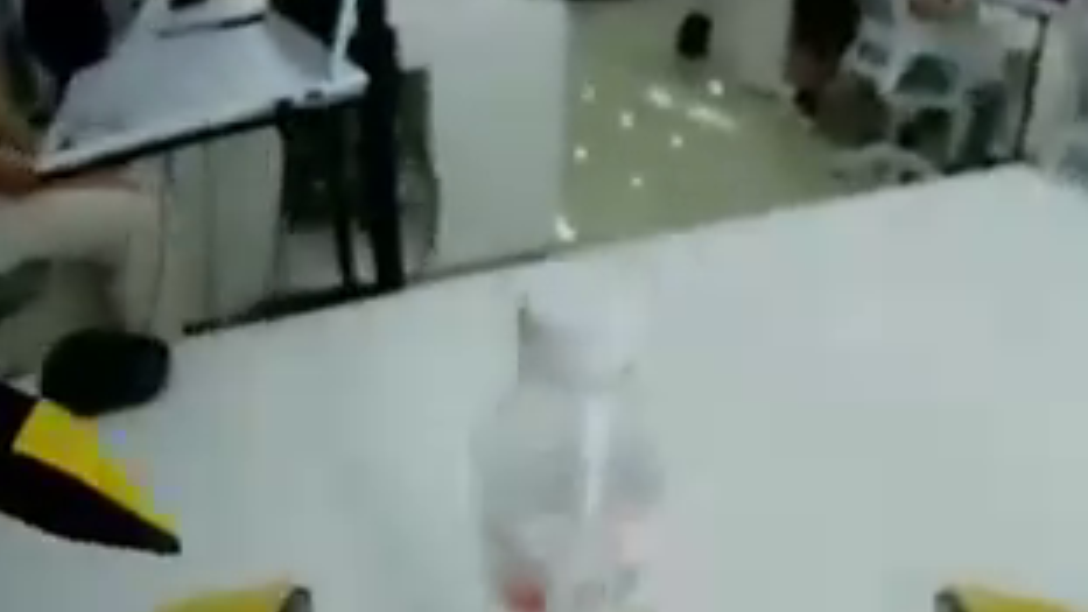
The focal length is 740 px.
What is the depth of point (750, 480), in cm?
38.6
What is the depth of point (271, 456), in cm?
37.2
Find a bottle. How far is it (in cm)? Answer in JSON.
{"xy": [568, 449], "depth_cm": 20.0}
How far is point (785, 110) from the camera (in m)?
4.065
